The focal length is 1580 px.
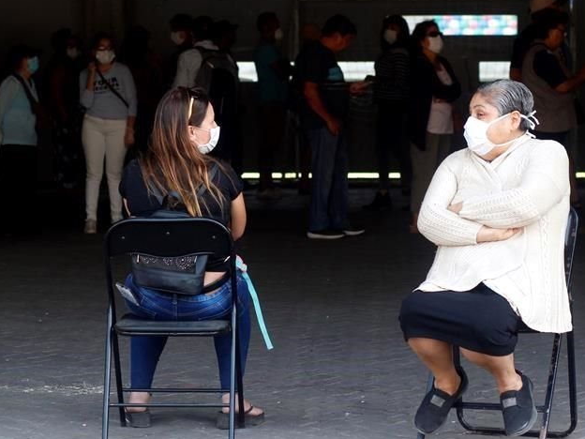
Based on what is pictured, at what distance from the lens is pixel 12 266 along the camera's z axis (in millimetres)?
11217

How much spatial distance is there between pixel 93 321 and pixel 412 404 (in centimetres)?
280

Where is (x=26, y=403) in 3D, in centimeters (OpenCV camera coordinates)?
(-110, 76, 656)

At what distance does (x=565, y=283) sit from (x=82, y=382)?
2401 mm

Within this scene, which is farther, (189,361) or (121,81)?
(121,81)

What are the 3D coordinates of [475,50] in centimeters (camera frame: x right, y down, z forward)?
(217, -200, 1856)

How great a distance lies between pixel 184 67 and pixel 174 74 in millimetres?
696

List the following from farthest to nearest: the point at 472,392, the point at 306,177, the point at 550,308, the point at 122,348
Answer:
the point at 306,177, the point at 122,348, the point at 472,392, the point at 550,308

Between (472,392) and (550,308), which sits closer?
(550,308)

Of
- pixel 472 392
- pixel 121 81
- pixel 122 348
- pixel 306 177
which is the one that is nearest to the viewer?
pixel 472 392

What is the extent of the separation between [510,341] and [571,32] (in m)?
13.4

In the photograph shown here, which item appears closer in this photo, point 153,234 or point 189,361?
point 153,234

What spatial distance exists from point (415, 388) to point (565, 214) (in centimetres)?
145

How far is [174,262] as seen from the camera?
228 inches

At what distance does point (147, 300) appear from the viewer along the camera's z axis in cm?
588

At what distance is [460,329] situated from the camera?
5.41 meters

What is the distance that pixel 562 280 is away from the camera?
18.4 feet

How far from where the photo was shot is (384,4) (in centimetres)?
1852

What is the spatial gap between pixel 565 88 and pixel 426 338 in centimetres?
625

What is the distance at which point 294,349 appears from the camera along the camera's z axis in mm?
7838

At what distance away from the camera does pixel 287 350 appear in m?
7.81

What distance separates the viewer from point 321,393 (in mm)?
6711

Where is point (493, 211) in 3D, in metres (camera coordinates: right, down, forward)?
(0.71, -0.03, 5.54)
